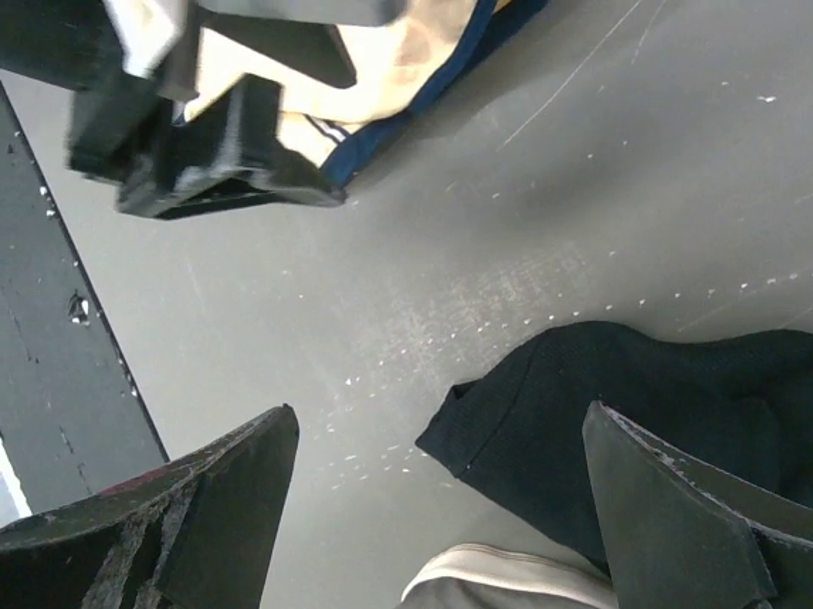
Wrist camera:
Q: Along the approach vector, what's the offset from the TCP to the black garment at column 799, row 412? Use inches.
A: 1.5 inches
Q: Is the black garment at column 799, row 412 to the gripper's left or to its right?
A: right
